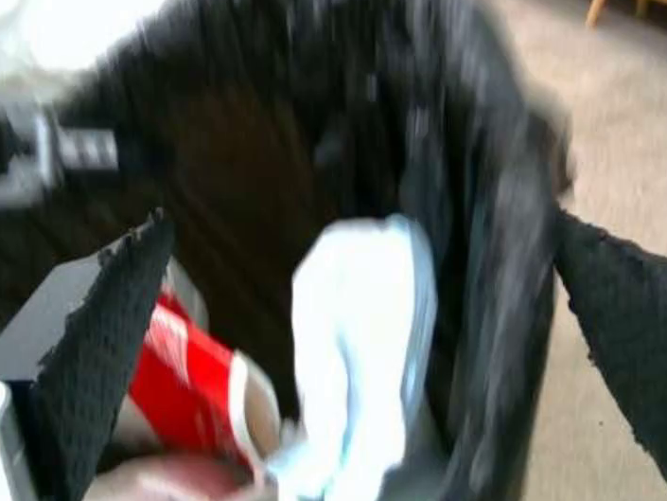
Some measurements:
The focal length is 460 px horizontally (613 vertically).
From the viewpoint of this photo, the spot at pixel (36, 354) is 0.071 meters away.
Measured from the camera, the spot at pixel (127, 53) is 0.238 meters away.
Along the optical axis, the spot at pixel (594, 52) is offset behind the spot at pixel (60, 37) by 0.854 meters.
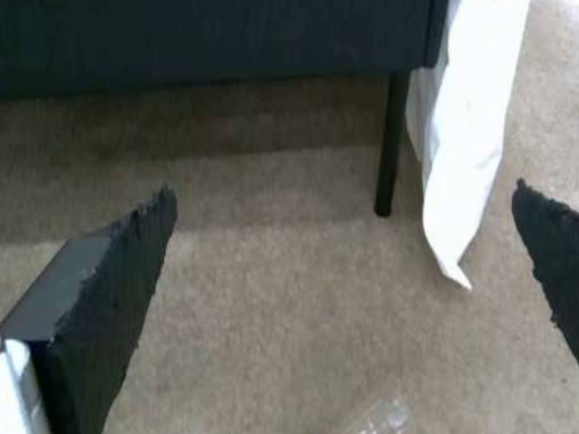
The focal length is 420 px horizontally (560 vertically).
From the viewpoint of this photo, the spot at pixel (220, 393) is 0.474 meters away.
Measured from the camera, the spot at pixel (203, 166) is 0.673 meters away.
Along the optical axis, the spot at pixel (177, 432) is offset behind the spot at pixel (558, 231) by 0.352 meters.
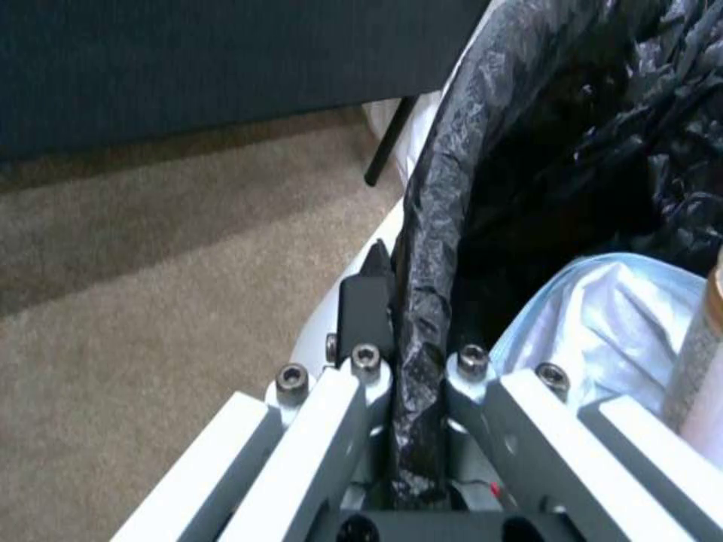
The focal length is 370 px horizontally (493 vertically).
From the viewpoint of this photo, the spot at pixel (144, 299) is 0.458 meters away.
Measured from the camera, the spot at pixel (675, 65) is 0.172 meters away.
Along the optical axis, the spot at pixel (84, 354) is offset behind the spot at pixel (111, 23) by 0.154 meters.
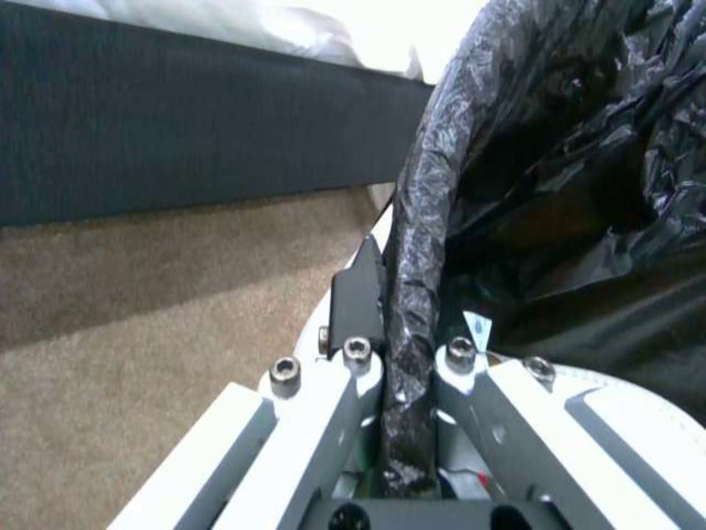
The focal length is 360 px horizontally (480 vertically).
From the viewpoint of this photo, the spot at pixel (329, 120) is 0.430 meters away.
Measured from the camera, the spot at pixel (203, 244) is 0.613 meters away.
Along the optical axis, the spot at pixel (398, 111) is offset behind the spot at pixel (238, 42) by 0.175 meters.
